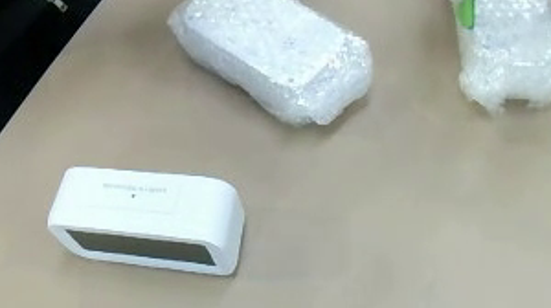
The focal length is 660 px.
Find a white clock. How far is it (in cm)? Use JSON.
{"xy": [144, 217], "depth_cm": 45.1}
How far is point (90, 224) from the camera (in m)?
0.457
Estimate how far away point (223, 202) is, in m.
0.449
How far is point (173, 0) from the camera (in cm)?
61.0
